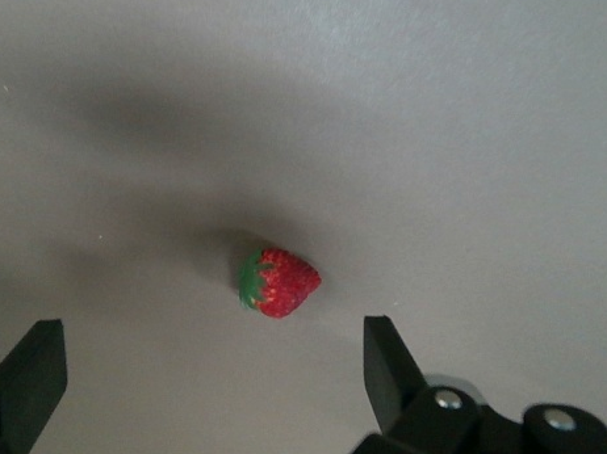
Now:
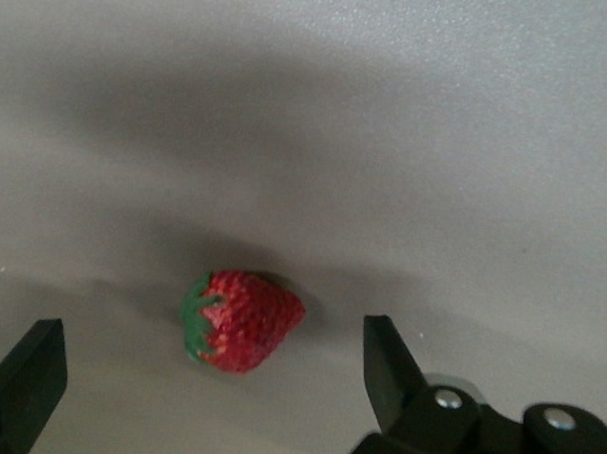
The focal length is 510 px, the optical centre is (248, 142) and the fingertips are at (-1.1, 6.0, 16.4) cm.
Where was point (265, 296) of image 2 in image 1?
[299, 266]
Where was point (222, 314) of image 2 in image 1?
[273, 275]
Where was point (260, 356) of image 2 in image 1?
[294, 306]
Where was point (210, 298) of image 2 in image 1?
[264, 265]
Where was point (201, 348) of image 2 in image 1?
[255, 297]
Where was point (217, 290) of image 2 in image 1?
[268, 260]
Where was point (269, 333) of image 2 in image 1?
[302, 291]
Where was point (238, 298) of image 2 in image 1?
[283, 266]
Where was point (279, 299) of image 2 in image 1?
[307, 269]
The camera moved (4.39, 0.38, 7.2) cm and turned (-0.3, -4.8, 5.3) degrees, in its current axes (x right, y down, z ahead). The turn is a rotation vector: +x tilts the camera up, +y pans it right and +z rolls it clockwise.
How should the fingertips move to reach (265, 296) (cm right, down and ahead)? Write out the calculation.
In image 1: (299, 266)
Lens distortion: small
Corrected for the turn = (299, 266) rotated by (0.3, 4.8, -5.3) degrees = (354, 257)
Shift in x = 354 - 265 = 89 px
Pixels from centre = 354 - 248 = 106 px
Depth = (focal length * move right - pixels from centre * move ahead) / shift = (510 * 4.39 - 106 * 7.2) / 89 = (2238.9 - 763.2) / 89 = 1475.7 / 89 = 16.6 cm
Right of the camera = (x - centre x) * depth / focal length = (265 - 248) * 16.6 / 510 = 0.6 cm
Down from the camera = (y - centre y) * depth / focal length = (296 - 142) * 16.6 / 510 = 5.0 cm
From the fingertips = (right, down, depth) - fingertips = (0.6, 5.0, 16.6) - (-1.1, 6.0, 16.4) = (1.7, -1.0, 0.2) cm
Would closing now pinch that exact spot? yes
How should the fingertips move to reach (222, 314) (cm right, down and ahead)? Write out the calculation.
In image 1: (273, 275)
Lens distortion: small
Corrected for the turn = (273, 275) rotated by (0.3, 4.8, -5.3) degrees = (328, 268)
Shift in x = 328 - 222 = 106 px
Pixels from centre = 328 - 248 = 80 px
Depth = (focal length * move right - pixels from centre * move ahead) / shift = (510 * 4.39 - 80 * 7.2) / 106 = (2238.9 - 576) / 106 = 1662.9 / 106 = 15.7 cm
Right of the camera = (x - centre x) * depth / focal length = (222 - 248) * 15.7 / 510 = -0.8 cm
Down from the camera = (y - centre y) * depth / focal length = (314 - 142) * 15.7 / 510 = 5.3 cm
From the fingertips = (right, down, depth) - fingertips = (-0.8, 5.3, 15.7) - (-1.1, 6.0, 16.4) = (0.3, -0.7, -0.7) cm
Would closing now pinch that exact spot? yes
